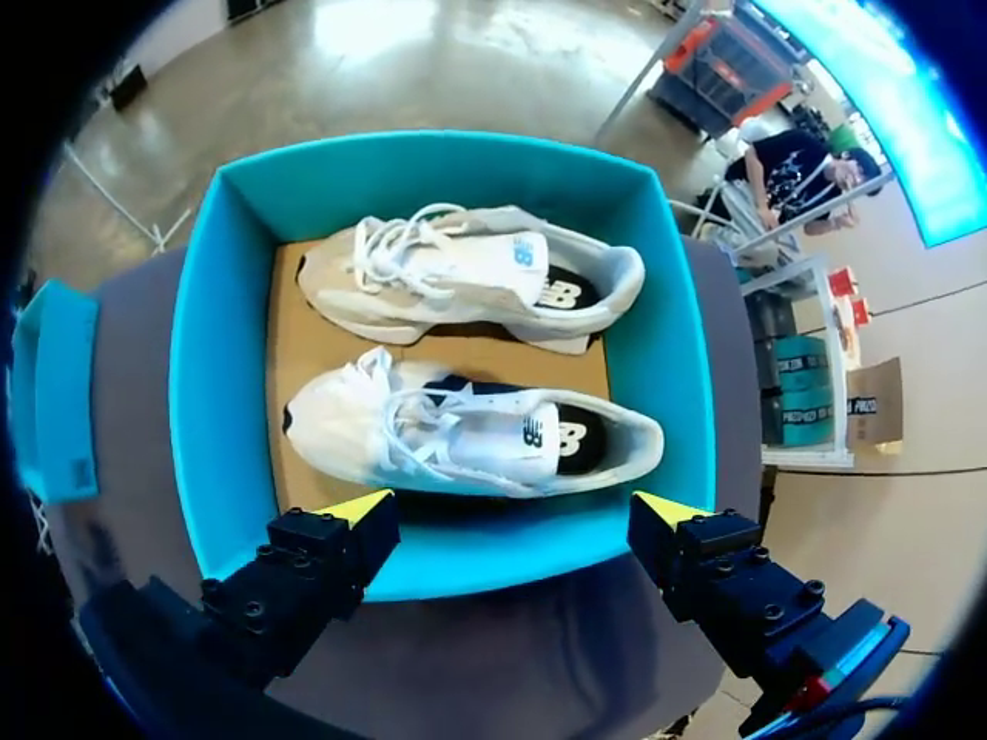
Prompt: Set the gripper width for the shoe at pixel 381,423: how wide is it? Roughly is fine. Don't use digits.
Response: Eight centimetres.

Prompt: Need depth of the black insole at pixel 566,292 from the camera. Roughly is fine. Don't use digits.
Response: Twenty-nine centimetres.

